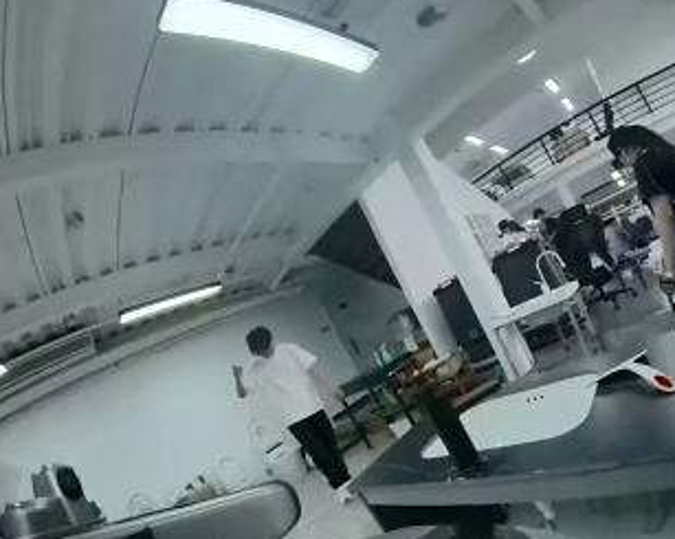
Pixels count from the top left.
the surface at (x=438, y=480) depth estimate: 0.51 m
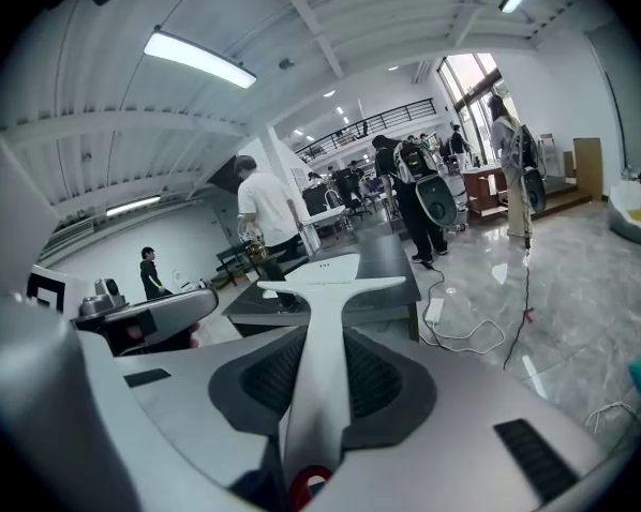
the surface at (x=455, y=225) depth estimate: 1.93 m
